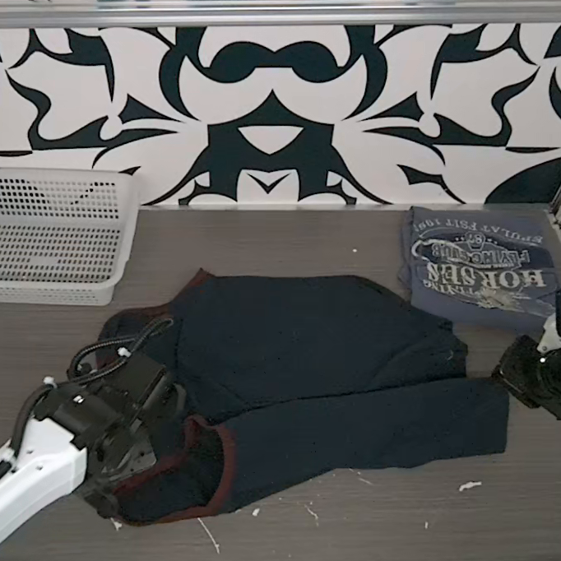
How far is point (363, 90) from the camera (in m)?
1.09
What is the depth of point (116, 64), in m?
1.04
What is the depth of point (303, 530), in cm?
86.1
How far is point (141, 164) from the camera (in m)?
1.20
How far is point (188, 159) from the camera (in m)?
1.19
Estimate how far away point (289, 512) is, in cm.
86.5
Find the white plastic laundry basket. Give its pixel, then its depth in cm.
(8, 234), 118.8 cm
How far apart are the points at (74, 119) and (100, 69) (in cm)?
12.6
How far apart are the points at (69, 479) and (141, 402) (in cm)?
11.9
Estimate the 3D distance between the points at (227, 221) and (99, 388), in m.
0.66
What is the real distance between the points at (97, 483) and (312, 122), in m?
0.72
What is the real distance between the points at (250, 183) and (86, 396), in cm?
72.3
